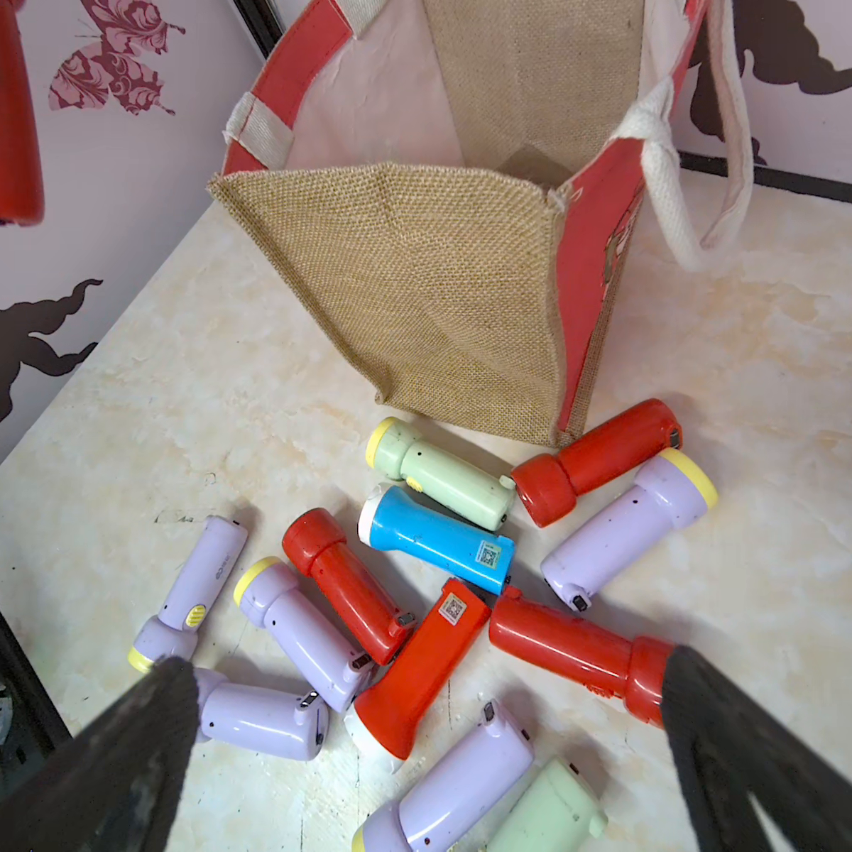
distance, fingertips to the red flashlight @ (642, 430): 29.1 centimeters
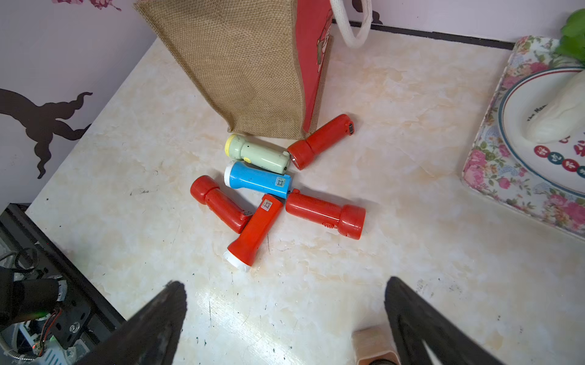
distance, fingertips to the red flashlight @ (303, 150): 27.1 centimeters
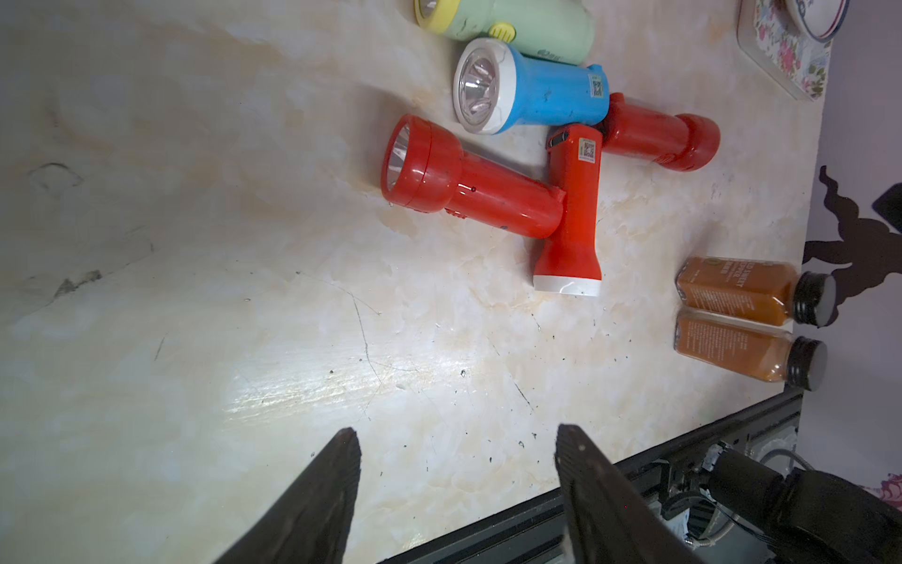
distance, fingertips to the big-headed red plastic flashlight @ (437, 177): 11.9 centimeters
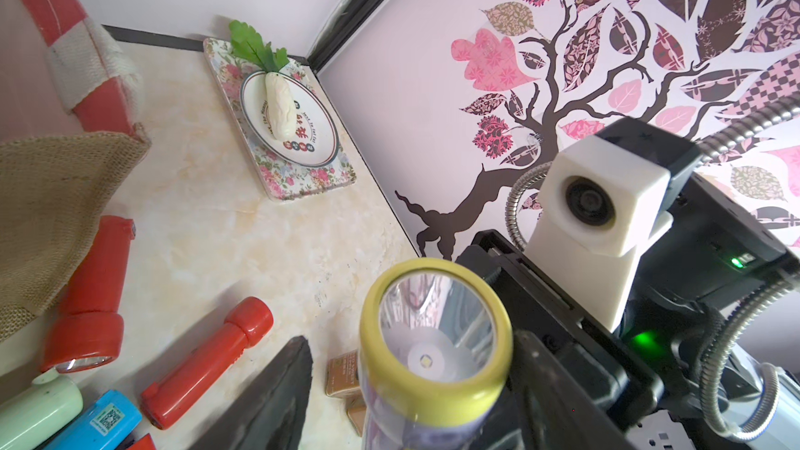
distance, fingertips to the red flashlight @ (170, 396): 29.5 centimeters
